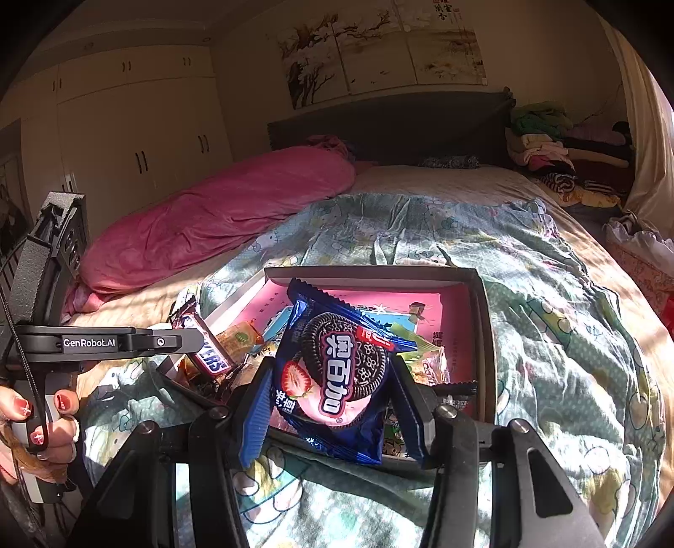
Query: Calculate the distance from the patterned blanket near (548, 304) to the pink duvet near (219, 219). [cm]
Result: ~74.1 cm
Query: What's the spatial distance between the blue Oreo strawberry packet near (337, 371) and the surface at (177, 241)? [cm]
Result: ~67.4 cm
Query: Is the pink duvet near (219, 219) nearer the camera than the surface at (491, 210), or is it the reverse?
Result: the surface at (491, 210)
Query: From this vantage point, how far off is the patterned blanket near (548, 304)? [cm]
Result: ~20.4 cm
